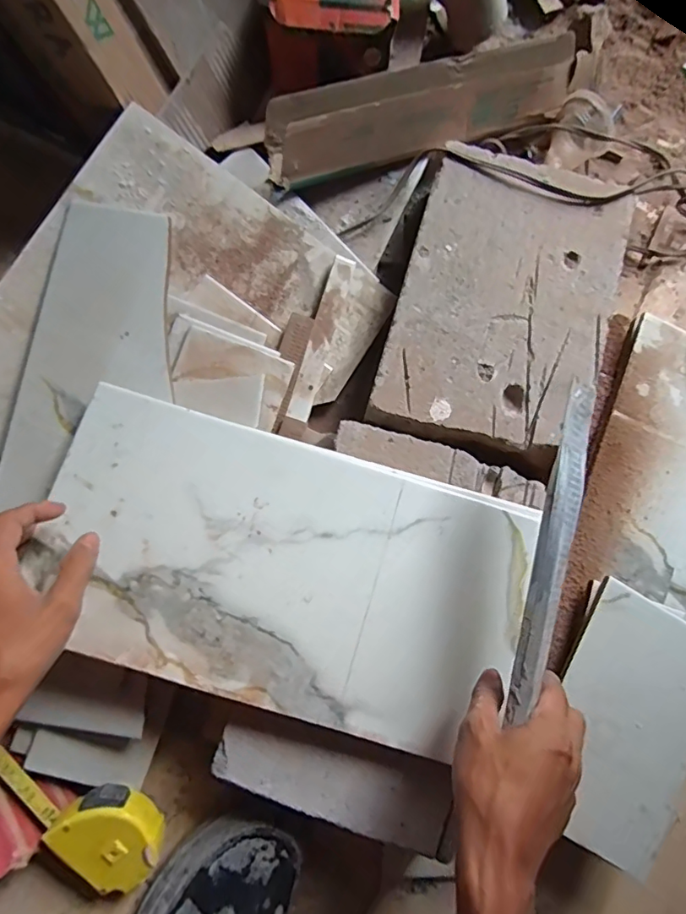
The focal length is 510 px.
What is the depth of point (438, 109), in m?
0.499
